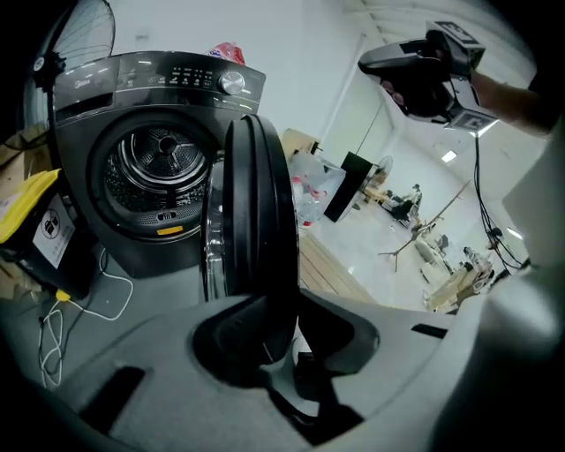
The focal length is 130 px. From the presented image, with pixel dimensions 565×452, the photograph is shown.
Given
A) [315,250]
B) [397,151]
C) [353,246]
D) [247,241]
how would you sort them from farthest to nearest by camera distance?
[397,151] > [353,246] > [315,250] > [247,241]

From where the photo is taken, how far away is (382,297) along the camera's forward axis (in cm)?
121.6

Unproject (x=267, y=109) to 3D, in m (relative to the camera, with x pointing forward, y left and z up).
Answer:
(0.995, 0.144, 1.055)

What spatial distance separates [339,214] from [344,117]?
1.575 m

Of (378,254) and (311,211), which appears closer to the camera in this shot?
(311,211)

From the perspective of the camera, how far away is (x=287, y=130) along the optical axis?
124.3cm

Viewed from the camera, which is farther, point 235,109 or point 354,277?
point 354,277

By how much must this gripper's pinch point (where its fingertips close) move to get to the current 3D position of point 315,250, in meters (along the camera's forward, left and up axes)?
(1.276, -0.334, -0.221)

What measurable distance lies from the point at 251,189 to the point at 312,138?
1803 mm

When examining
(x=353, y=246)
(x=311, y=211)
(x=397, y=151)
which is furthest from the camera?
(x=397, y=151)

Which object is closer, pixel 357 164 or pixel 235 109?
pixel 235 109

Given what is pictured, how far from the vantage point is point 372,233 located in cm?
223.3

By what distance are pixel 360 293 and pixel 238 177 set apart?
149.2 centimetres

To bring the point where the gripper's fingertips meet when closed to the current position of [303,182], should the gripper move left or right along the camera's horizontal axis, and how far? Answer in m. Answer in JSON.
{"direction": "right", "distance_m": 0.218}

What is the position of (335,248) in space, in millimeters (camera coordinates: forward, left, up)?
(1620, -667, -305)

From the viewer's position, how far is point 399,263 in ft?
5.846

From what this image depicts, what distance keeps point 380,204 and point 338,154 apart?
2682 mm

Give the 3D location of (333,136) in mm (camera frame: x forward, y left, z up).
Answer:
(1821, -789, 1408)

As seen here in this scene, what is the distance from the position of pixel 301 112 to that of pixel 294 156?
516mm

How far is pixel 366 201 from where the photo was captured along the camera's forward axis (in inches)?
136.35

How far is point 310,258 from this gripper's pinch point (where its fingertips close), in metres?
1.224

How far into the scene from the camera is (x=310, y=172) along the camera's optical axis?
4.595ft

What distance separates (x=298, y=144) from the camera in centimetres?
145.6

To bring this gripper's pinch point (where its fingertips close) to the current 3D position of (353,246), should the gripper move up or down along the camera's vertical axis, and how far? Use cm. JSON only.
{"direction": "down", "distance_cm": 26.2}

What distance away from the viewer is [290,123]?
1.224 metres

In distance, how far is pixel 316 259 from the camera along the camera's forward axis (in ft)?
4.253

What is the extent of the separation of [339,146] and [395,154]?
117.01 inches
